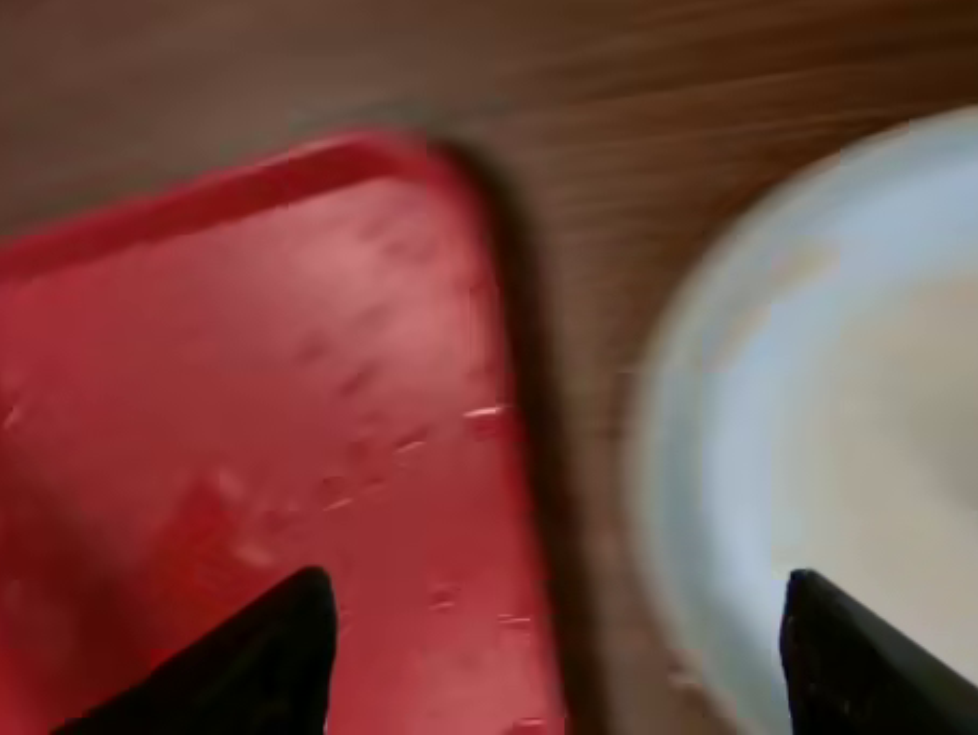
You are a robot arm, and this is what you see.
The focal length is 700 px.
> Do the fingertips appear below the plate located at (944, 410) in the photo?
yes
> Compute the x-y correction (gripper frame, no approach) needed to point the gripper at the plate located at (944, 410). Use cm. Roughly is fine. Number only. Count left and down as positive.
[-10, 2]
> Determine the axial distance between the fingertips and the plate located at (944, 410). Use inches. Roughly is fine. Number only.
4
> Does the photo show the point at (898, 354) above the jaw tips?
yes
